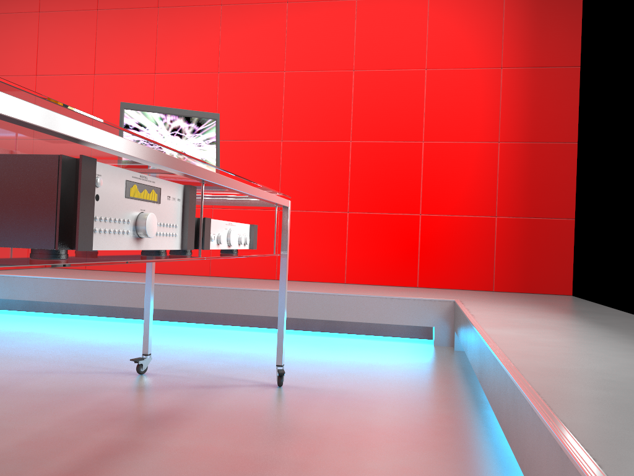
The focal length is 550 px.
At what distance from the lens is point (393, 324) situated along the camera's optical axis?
3190 millimetres

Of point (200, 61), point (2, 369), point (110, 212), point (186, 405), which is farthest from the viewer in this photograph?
point (200, 61)

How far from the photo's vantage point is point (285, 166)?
3.94 metres

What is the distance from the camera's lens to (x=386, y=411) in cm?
174

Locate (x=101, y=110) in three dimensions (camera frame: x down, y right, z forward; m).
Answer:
(-0.97, -1.65, 4.20)

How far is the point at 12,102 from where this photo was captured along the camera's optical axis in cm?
63

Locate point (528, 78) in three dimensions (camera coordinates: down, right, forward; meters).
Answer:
(-1.06, 1.41, 3.66)

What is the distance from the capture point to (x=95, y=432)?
4.76 ft

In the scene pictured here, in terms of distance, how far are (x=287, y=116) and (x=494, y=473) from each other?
10.1ft

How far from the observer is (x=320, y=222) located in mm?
3885

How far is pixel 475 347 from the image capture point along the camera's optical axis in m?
1.91

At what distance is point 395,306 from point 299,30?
2161 millimetres

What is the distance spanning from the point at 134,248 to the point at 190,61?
341 centimetres

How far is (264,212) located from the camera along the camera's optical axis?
3.96m

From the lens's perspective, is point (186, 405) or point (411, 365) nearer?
point (186, 405)

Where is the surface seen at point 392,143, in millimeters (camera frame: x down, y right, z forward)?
(-654, 521, 3805)

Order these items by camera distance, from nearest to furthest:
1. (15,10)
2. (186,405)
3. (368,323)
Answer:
1. (186,405)
2. (368,323)
3. (15,10)

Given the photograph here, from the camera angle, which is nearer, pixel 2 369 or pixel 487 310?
pixel 2 369

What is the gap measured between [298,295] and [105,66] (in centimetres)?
250

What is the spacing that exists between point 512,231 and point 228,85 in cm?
226

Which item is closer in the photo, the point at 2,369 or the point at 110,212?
the point at 110,212

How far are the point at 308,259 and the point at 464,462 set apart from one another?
8.56ft

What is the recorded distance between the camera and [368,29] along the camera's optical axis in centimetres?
385
